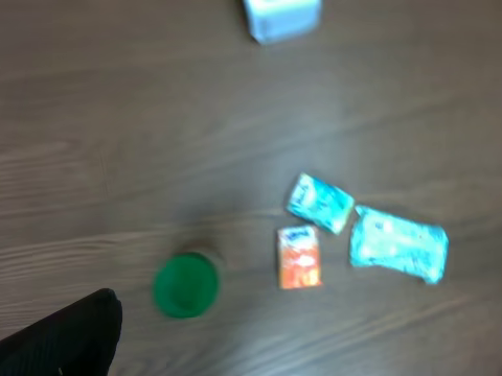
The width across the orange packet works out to 48 millimeters.
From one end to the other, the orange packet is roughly 74 millimeters.
